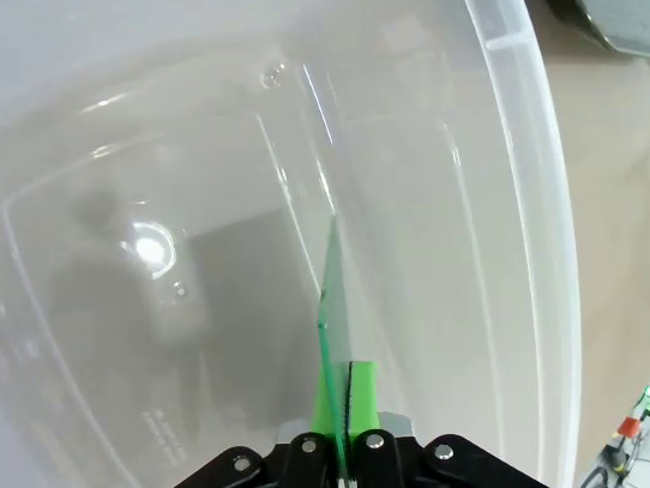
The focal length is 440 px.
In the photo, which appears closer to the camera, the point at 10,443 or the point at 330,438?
the point at 330,438

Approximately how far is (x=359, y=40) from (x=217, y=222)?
11.3 centimetres

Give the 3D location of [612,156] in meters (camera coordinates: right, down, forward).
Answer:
(0.265, -0.085, 0.337)

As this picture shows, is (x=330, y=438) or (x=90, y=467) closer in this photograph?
(x=330, y=438)

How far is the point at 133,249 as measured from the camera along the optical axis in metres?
0.160

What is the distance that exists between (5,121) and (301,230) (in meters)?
0.135

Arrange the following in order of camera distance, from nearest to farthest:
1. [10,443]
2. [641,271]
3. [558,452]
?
[10,443] < [558,452] < [641,271]

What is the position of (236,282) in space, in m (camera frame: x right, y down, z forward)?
(-0.038, 0.016, 0.182)

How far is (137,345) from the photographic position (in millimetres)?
163

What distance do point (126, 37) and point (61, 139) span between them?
0.048 metres

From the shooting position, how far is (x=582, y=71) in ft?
0.997

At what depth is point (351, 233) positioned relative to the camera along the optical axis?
0.207m

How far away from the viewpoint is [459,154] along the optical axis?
0.502 feet

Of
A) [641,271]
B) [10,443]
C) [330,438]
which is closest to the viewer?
[330,438]

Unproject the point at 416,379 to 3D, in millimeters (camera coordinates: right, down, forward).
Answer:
(52, 77, 235)

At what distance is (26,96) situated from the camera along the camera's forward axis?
132 millimetres

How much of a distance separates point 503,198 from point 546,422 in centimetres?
10.0

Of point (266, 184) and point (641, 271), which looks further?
point (641, 271)

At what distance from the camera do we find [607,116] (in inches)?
13.01

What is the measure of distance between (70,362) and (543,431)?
0.203 meters

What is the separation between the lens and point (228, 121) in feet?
0.569

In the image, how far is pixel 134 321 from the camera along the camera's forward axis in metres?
0.162

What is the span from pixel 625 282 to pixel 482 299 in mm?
320
